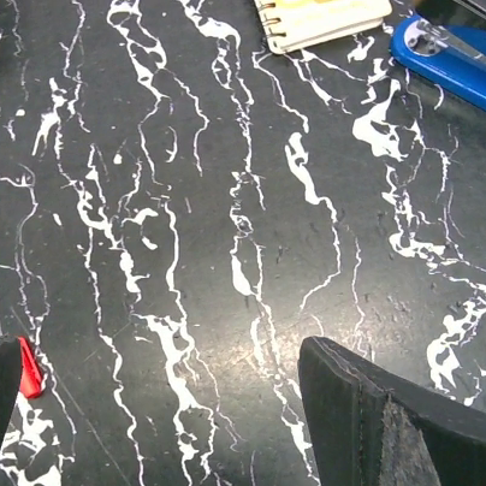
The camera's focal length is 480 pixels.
(1) if the hand moves 30 cm straight ahead, does it still fall short of the blue stapler located at (485, 65)
Return JSON.
Solution: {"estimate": false}
(2) Exercise: find the lateral displacement from the fingertips to the blue stapler located at (485, 65). [cm] Return JSON. Count right as positive.
Solution: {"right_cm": 19.6}
